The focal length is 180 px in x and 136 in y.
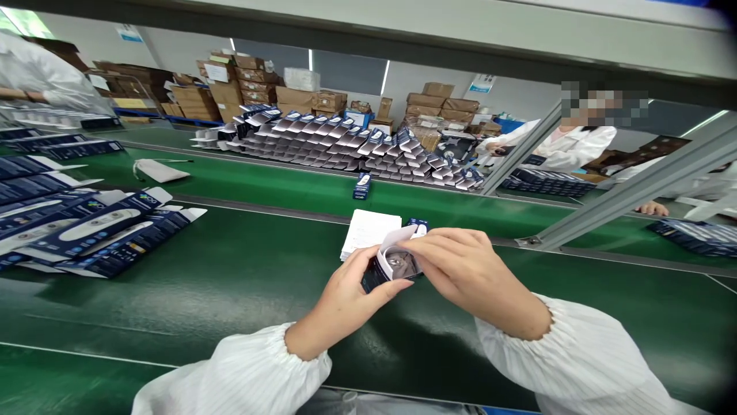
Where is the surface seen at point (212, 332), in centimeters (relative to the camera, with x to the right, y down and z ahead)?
(-22.3, 24.0, 26.5)

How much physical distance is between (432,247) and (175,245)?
1.651ft

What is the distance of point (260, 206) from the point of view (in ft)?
1.646

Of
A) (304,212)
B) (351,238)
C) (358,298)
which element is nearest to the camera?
(358,298)

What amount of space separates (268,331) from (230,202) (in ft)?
1.472

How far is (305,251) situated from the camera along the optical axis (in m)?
0.386

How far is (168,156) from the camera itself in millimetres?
724

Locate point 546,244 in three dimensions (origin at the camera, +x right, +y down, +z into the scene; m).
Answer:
(0.489, 0.126, 0.486)

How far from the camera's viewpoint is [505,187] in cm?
91.3

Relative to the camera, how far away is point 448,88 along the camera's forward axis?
2.956 meters

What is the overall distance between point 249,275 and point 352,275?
252mm

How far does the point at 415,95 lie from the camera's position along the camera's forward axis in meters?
2.564

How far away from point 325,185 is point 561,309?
638 millimetres

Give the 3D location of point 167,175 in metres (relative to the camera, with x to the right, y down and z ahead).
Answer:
(-0.618, -0.139, 0.567)

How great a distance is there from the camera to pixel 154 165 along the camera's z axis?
1.899 feet

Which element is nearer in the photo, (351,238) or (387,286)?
(387,286)

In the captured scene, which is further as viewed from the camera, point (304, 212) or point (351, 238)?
point (304, 212)

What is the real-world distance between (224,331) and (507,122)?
4.528 m

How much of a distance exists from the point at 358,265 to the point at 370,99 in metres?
4.417

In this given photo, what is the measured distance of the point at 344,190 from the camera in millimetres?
649

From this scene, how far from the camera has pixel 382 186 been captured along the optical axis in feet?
2.302

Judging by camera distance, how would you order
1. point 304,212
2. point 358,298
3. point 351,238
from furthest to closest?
point 304,212 > point 351,238 > point 358,298
